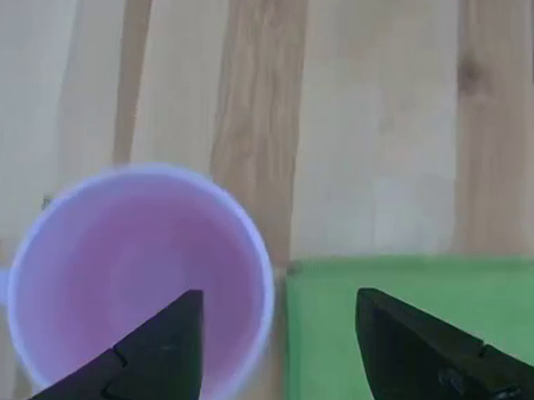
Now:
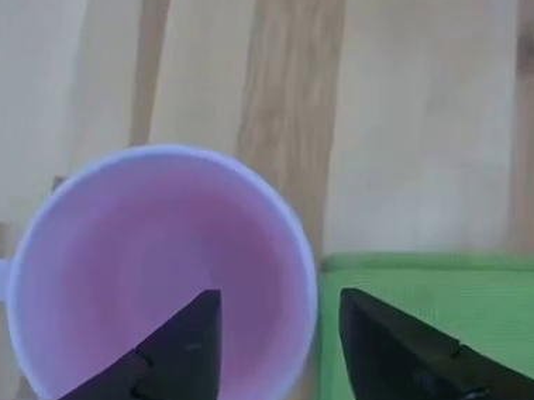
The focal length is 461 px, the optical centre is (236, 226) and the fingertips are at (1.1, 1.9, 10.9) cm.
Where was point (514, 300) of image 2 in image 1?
[463, 295]
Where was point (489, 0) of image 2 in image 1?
[432, 30]
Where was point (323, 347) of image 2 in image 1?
[289, 341]
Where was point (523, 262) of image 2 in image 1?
[470, 261]
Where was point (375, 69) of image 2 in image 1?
[333, 94]
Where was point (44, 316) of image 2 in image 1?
[42, 313]
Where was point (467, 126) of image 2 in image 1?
[415, 142]
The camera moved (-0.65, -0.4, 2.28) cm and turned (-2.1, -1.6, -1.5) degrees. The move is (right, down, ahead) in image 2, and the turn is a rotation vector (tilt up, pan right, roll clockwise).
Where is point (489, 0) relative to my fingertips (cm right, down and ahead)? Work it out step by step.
In image 1: (432, 30)
Lens distortion: small
Without the rotation = (432, 30) rotated by (2.1, 1.6, 1.5) degrees = (456, 13)
Parallax in x = 456 - 489 = -33 px
Pixels from centre = 456 - 236 = 220 px
Depth = (focal length · move right - pixels from centre · move ahead) / parallax = (461 · (-0.65) - 220 · 2.28) / (-33) = (-299.65 - 501.6) / (-33) = -801.25 / (-33) = 24.3 cm
Right of the camera ≈ 13.5 cm
Down from the camera ≈ -12.1 cm
Offset = (right, down, depth) - fingertips = (13.5, -12.1, 24.3) - (1.1, 1.9, 10.9) = (12.4, -14.0, 13.4) cm
Would the fingertips close on that exact spot? no
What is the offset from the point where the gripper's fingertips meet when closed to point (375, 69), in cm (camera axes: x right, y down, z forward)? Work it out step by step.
In image 1: (333, 94)
Lens distortion: small
Without the rotation = (333, 94) rotated by (2.1, 1.6, 1.5) degrees = (351, 77)
Parallax in x = 351 - 375 = -24 px
Pixels from centre = 351 - 236 = 115 px
Depth = (focal length · move right - pixels from centre · move ahead) / parallax = (461 · (-0.65) - 115 · 2.28) / (-24) = (-299.65 - 262.2) / (-24) = -561.85 / (-24) = 23.4 cm
Right of the camera = (x - centre x) · depth / focal length = (375 - 236) · 23.4 / 461 = 7.1 cm
Down from the camera = (y - centre y) · depth / focal length = (69 - 226) · 23.4 / 461 = -8.0 cm
Offset = (right, down, depth) - fingertips = (7.1, -8.0, 23.4) - (1.1, 1.9, 10.9) = (6.0, -9.9, 12.5) cm
Would the fingertips close on that exact spot? no
